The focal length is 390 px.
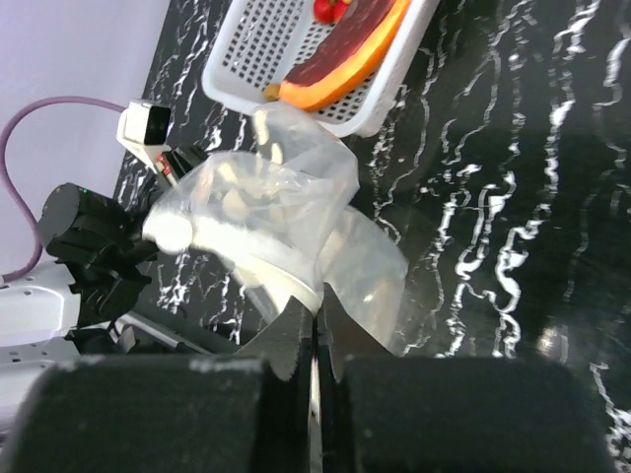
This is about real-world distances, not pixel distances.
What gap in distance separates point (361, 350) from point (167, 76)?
2.567 ft

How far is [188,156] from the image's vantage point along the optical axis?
392mm

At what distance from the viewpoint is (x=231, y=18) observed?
503 millimetres

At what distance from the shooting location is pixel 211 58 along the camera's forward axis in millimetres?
508

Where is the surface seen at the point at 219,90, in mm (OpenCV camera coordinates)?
(-130, -196, 500)

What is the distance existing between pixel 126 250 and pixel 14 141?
43.1 cm

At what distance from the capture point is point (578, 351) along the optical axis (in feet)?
1.16

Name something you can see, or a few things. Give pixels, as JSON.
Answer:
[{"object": "bag", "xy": [276, 207]}]

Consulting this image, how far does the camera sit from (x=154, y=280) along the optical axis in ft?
2.14

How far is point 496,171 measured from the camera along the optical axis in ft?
1.35

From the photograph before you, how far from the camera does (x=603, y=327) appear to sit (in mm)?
347

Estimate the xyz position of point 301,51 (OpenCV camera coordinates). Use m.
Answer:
(-0.027, -0.278, 0.565)

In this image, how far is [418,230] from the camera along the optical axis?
0.45 meters

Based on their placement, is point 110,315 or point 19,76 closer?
point 110,315

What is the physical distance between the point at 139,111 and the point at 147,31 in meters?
0.51

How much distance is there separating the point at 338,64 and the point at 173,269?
1.331 ft

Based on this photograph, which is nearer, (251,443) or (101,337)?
(251,443)

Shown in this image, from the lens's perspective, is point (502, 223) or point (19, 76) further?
point (19, 76)
